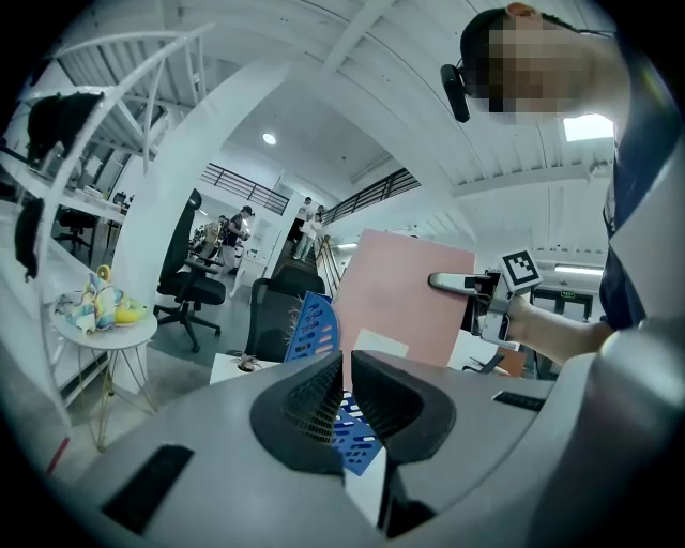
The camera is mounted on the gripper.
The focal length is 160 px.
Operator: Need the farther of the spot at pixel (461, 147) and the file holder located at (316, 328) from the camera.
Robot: The spot at pixel (461, 147).
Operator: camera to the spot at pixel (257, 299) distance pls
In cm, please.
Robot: 84.4 centimeters.
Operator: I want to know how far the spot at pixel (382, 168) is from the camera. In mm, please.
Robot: 5184 millimeters.
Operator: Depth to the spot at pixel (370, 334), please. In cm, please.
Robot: 26.8 centimeters.
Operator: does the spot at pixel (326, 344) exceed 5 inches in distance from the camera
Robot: Yes.
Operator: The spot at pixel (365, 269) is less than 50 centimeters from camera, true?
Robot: Yes.
